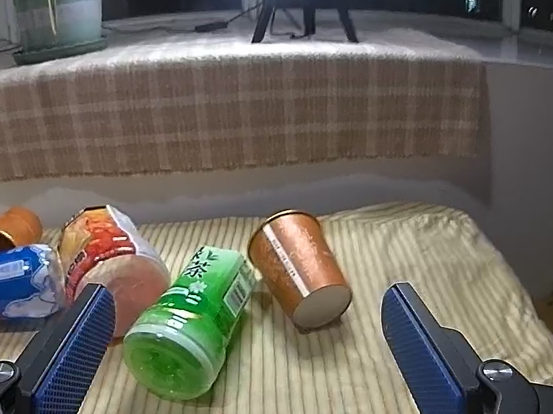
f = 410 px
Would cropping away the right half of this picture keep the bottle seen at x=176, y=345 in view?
yes
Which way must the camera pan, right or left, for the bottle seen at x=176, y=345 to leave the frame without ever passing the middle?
right
